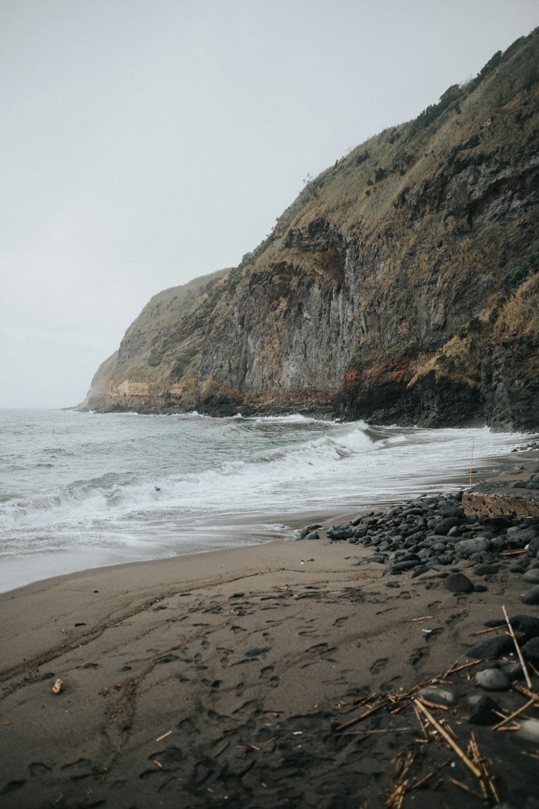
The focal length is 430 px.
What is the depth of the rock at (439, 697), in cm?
174.0
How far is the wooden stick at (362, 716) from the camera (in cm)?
168.5
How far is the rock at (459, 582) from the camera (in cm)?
272.3
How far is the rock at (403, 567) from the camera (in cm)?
345.1
